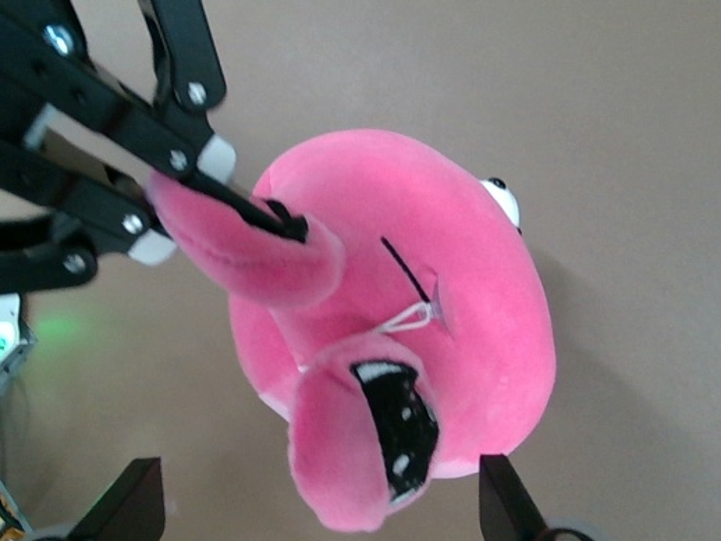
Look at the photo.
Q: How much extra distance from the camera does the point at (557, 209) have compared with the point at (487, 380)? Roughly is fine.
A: Around 32cm.
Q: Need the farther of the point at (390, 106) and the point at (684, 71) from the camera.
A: The point at (390, 106).
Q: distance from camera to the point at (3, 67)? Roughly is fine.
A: Around 11cm.
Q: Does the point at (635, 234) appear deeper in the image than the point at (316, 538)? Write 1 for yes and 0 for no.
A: 0
